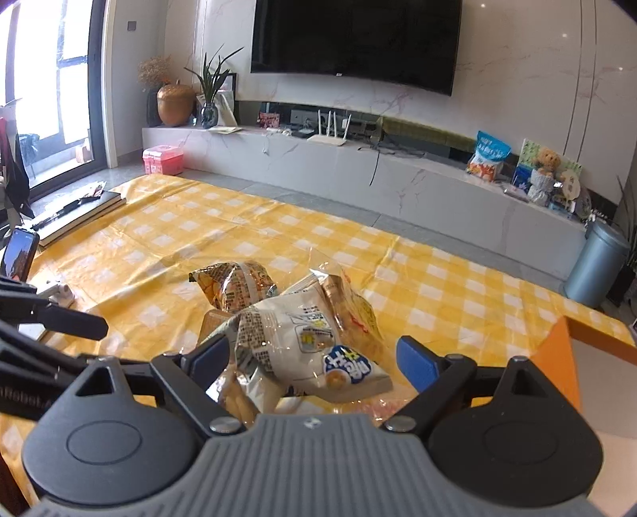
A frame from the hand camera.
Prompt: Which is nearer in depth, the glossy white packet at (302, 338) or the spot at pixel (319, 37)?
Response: glossy white packet at (302, 338)

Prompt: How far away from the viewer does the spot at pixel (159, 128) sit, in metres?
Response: 1.89

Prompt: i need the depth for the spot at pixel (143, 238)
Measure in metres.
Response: 0.41

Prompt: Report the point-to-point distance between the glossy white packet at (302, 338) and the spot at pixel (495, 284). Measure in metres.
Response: 0.35

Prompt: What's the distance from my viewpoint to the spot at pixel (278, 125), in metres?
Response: 1.75

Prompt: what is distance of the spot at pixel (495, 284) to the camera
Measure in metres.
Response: 0.38

